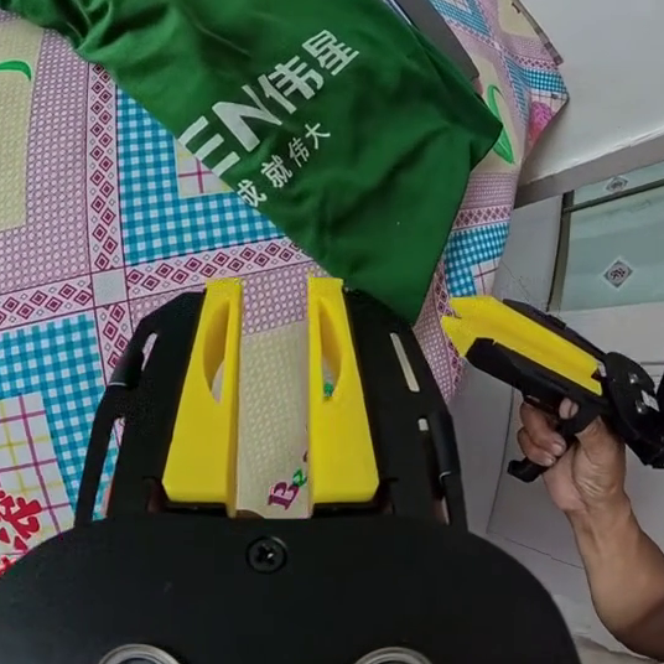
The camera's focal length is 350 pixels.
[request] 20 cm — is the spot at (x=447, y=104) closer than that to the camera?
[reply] No
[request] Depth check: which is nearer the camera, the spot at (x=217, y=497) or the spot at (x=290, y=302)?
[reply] The spot at (x=217, y=497)
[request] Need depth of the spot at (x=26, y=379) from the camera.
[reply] Approximately 14.9 cm
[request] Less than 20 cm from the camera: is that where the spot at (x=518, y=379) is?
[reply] No
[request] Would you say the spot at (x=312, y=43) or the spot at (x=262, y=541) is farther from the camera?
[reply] The spot at (x=312, y=43)
